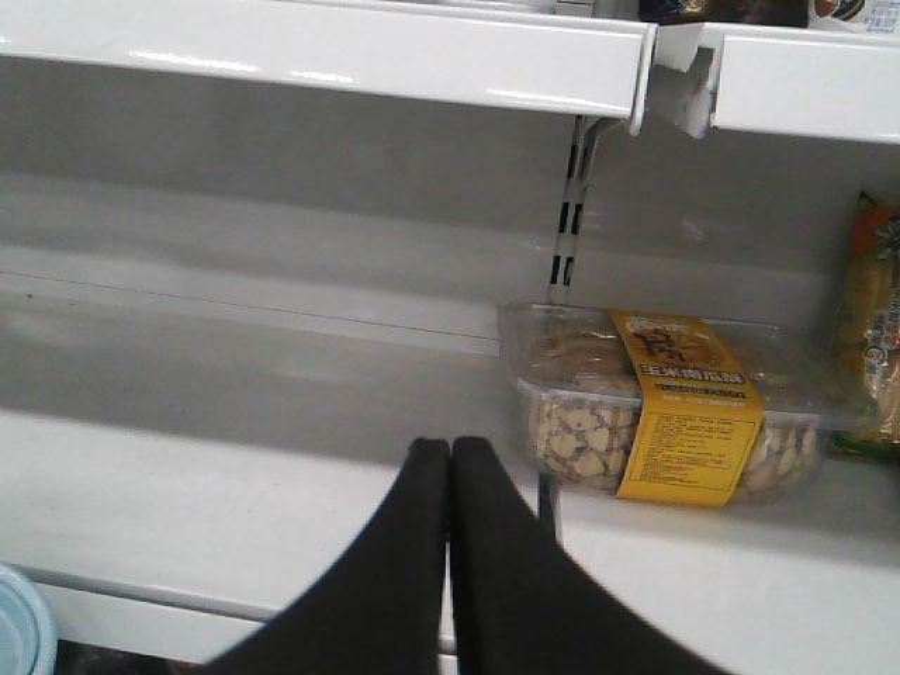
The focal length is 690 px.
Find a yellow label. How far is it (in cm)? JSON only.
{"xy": [675, 408], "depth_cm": 42.5}
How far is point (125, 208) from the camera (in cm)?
67.4
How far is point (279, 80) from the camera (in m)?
0.249
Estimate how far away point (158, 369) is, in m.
0.597
